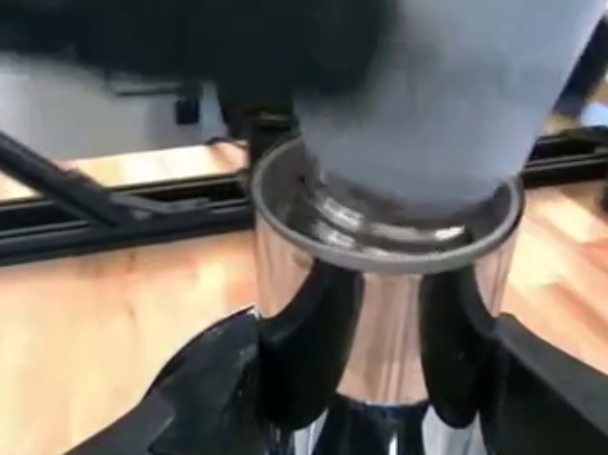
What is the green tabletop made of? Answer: It's not green; it's light brown and looks like wood
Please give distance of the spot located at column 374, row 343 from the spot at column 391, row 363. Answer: 4 mm.
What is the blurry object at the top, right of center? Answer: A pale gray-white cup-like object
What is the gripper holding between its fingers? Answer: A shiny metal cup
